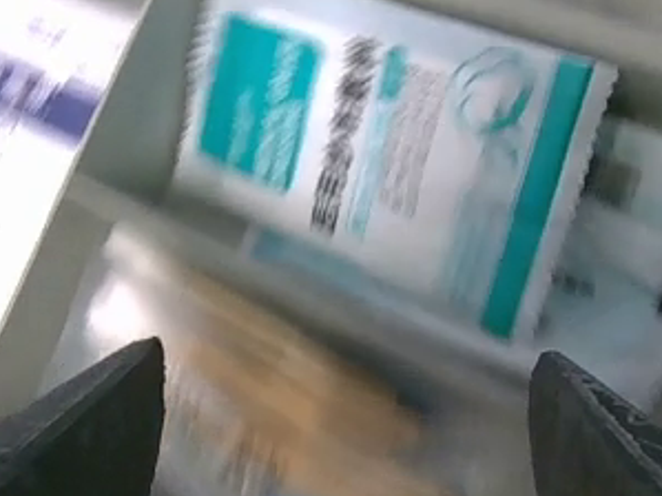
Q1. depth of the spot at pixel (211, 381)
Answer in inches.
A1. 7.7 inches

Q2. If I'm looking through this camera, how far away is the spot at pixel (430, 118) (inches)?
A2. 7.5 inches

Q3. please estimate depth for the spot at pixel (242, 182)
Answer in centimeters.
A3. 21.7 centimeters

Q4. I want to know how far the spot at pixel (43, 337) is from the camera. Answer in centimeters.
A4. 20.7 centimeters

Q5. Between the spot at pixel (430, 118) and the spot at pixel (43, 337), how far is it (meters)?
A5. 0.104 meters

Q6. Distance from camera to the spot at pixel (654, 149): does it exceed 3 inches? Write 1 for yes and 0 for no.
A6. 1

